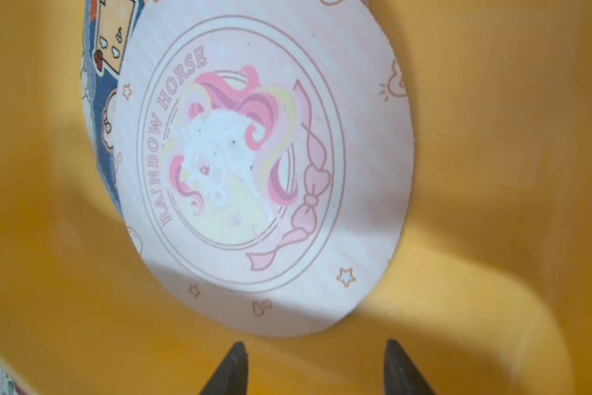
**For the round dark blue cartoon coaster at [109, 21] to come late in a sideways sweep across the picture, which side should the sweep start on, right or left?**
Right.

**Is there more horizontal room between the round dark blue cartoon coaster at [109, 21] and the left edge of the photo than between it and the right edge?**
No.

